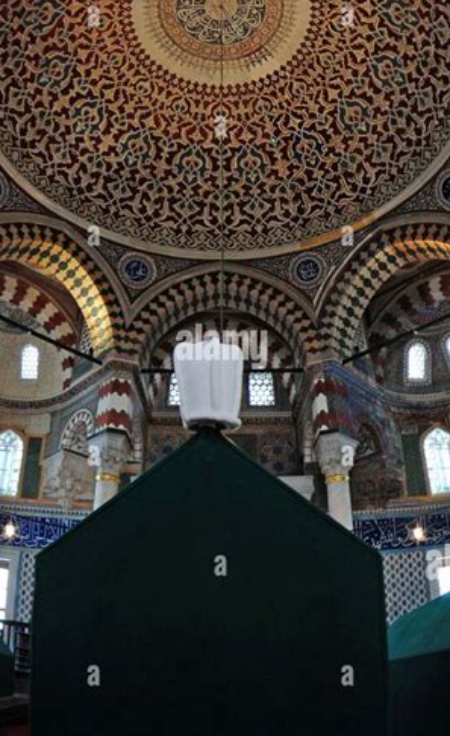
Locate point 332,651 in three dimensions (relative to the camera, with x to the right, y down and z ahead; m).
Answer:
(0.36, 0.96, 2.61)

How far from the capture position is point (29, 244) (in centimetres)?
1124

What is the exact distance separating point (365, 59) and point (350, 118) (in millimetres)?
817

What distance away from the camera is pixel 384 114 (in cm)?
1135

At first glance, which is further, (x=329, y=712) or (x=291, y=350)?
(x=291, y=350)

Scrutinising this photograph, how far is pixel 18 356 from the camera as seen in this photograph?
1385 cm

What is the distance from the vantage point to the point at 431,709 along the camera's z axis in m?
3.52

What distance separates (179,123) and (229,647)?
33.9 feet

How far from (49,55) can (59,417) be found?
5.67m

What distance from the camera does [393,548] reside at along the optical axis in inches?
466

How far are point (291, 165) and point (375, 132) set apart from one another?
4.27 ft

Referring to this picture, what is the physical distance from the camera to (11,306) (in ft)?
44.8

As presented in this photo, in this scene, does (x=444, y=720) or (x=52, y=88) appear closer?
(x=444, y=720)

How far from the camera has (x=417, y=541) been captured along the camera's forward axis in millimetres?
11792

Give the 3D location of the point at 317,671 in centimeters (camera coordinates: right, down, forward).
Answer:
(31, 102, 258)

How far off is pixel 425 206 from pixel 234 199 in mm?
2845

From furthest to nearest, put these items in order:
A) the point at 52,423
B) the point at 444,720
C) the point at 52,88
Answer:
the point at 52,423, the point at 52,88, the point at 444,720

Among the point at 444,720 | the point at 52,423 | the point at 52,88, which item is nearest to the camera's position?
the point at 444,720

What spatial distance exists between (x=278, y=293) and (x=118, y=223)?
2615 millimetres

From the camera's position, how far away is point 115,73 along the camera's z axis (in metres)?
11.4

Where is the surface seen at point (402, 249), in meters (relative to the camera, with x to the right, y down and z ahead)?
(2.59, -1.74, 11.42)

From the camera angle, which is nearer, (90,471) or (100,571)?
(100,571)

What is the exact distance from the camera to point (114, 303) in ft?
37.7
